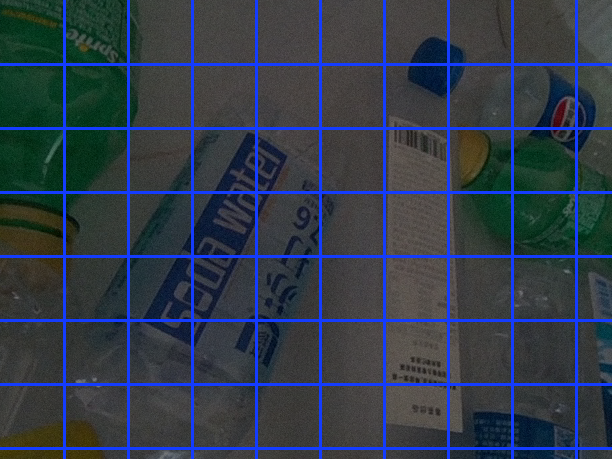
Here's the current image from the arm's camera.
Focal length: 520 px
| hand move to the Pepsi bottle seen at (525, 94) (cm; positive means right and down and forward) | 9.4, -2.5, 23.5 |
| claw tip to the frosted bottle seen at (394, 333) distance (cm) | 8.9 |
